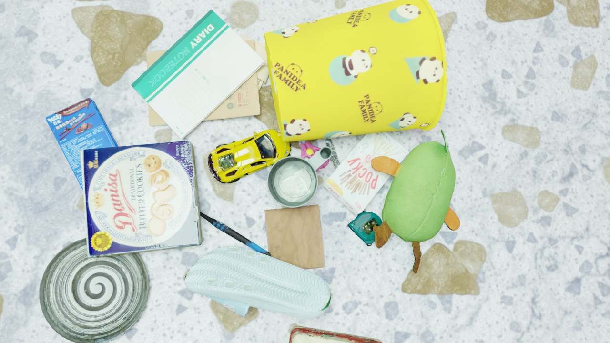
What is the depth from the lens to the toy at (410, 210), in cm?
78.0
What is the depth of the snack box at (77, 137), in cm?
78.2
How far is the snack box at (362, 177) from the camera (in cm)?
80.5
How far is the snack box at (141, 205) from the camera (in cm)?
74.4
